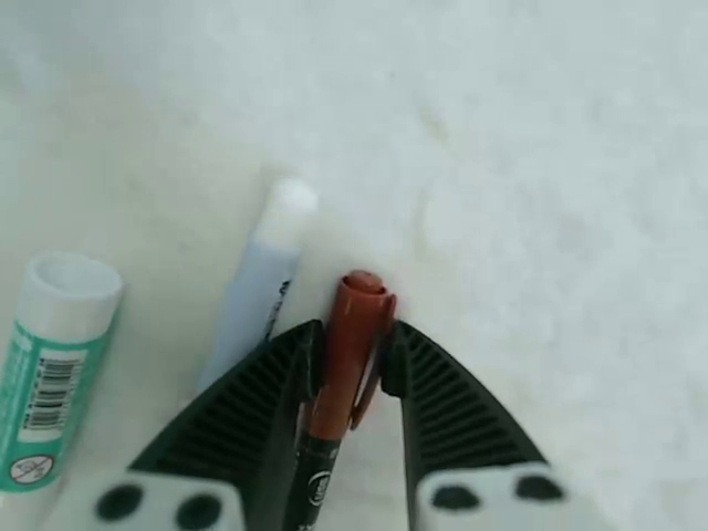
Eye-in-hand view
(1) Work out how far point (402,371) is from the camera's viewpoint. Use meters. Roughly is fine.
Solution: 0.12 meters.
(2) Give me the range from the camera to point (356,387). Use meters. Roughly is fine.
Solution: It's about 0.13 meters away.
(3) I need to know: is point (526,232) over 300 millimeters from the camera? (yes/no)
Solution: No.
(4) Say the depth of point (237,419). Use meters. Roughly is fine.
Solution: About 0.10 meters.
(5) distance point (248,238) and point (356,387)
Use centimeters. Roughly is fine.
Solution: 5 centimeters or so.
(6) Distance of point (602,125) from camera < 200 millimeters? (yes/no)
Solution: Yes.
